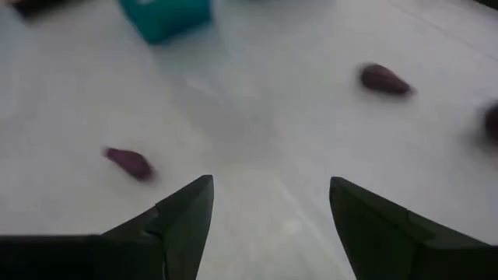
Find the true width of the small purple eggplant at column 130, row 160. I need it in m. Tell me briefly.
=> Close to 0.020m.
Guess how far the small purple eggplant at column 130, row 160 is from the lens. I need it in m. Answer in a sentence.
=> It's 0.249m away.
